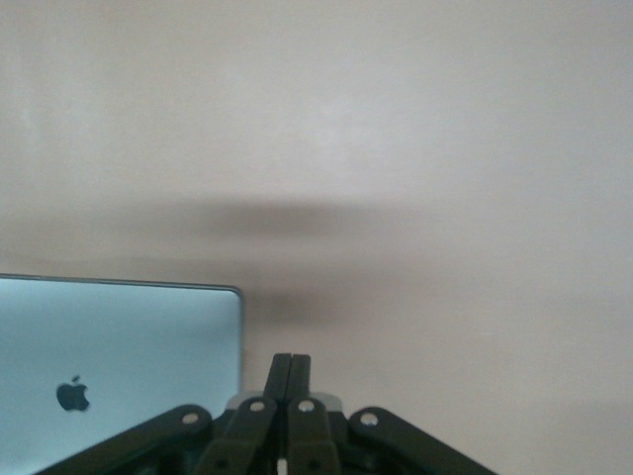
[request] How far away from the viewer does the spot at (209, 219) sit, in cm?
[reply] Roughly 33.2 cm
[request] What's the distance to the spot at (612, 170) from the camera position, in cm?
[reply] Roughly 32.9 cm
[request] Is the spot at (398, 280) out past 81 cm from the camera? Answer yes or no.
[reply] No
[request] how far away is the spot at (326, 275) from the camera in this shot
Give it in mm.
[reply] Roughly 342 mm
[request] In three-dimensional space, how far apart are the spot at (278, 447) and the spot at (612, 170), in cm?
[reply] Roughly 36.1 cm
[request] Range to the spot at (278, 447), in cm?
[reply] Roughly 12.5 cm
